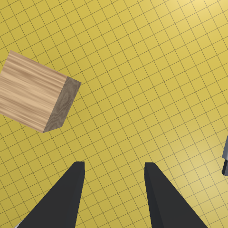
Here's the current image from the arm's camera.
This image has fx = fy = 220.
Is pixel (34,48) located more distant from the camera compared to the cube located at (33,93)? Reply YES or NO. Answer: YES
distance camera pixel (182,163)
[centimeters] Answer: The distance between the lens and pixel (182,163) is 17.3 centimeters.
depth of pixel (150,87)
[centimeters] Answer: The depth of pixel (150,87) is 17.2 centimeters.
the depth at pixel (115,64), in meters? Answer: The distance between the lens and pixel (115,64) is 0.173 meters.
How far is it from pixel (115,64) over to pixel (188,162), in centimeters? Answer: Measured point to point, pixel (115,64) and pixel (188,162) are 9.8 centimeters apart.
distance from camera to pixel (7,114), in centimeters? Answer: From the lens, pixel (7,114) is about 14.0 centimeters away.
